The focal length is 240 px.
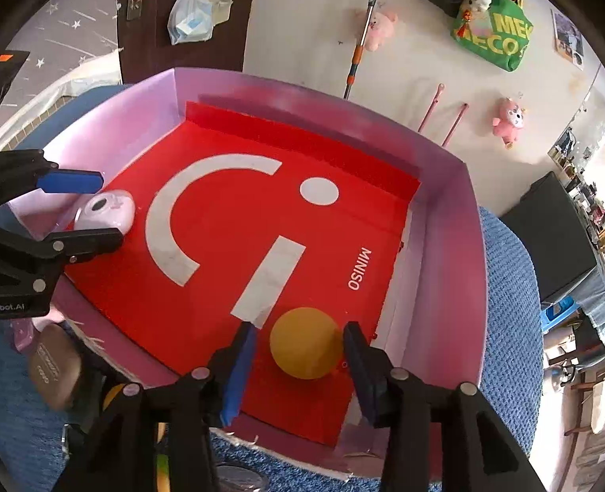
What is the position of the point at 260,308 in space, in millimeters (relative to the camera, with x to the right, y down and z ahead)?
(-25, 36, 137)

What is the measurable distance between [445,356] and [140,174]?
26.4 centimetres

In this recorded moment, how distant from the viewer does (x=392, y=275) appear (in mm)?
164

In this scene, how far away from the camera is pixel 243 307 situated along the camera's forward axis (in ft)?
0.446

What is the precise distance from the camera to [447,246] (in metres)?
0.147

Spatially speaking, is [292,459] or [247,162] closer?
[292,459]

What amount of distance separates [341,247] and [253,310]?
0.074 metres

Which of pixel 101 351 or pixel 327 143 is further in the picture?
pixel 327 143

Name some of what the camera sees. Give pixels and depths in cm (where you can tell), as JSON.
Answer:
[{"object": "pink box", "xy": [449, 244], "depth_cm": 14.6}, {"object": "yellow ball", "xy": [304, 341], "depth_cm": 11.3}, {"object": "green bag", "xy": [495, 35]}]

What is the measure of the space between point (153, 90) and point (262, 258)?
22.0cm

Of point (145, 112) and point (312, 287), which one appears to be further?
point (145, 112)

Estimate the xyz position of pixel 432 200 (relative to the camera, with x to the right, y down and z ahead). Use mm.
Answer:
(118, -43, 196)

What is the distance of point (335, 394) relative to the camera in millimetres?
115

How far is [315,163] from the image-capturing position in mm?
212

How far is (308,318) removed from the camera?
0.120 meters

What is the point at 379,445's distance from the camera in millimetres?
96

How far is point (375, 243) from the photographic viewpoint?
0.176 m

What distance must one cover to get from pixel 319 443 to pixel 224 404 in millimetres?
69
